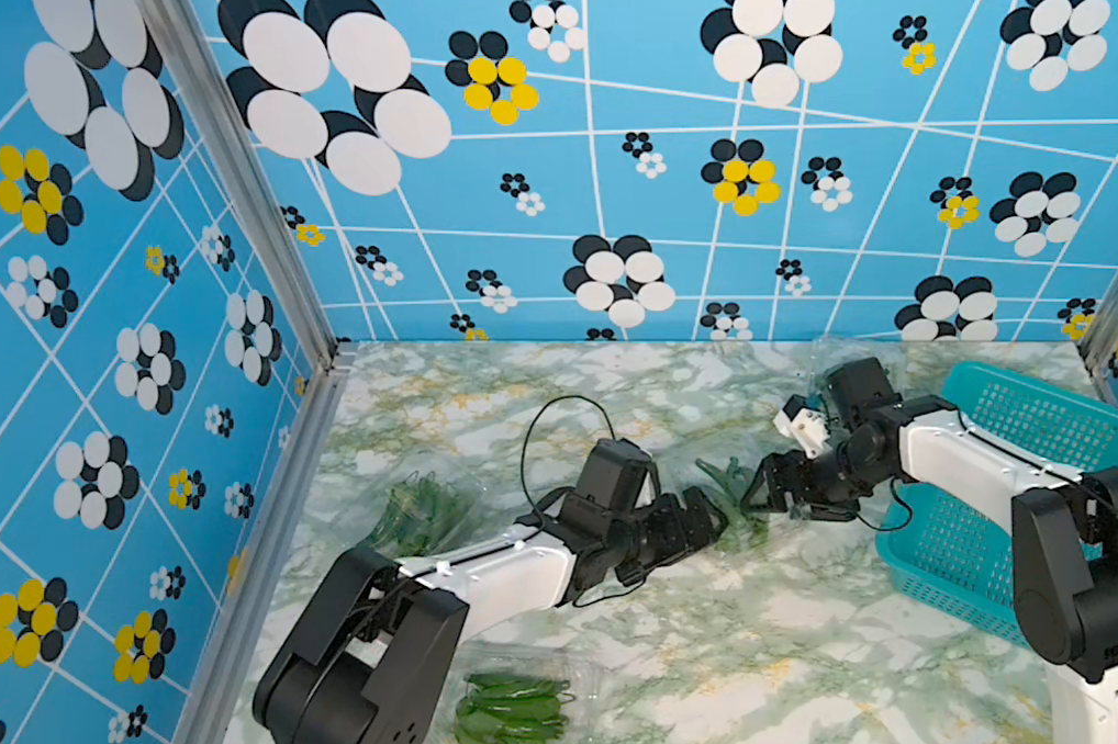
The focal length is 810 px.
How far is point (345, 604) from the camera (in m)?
0.506
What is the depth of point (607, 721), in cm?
87.7
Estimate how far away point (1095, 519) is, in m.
0.615
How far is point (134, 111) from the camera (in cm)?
82.5
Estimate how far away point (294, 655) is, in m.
0.500
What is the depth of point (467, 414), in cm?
115.1
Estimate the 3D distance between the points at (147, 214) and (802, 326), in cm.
85.6
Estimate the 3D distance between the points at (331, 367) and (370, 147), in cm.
37.1
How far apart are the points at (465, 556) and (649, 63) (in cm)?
63.1
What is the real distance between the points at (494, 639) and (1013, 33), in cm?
90.4
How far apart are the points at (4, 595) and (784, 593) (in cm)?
76.2
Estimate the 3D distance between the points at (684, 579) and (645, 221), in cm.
48.3
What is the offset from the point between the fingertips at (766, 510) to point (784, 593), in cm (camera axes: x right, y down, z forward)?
2.0, 9.7, -2.0
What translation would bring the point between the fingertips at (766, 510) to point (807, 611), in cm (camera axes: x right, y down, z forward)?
4.5, 11.7, -3.2
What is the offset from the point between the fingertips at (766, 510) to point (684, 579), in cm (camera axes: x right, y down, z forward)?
-10.0, 8.4, -0.5
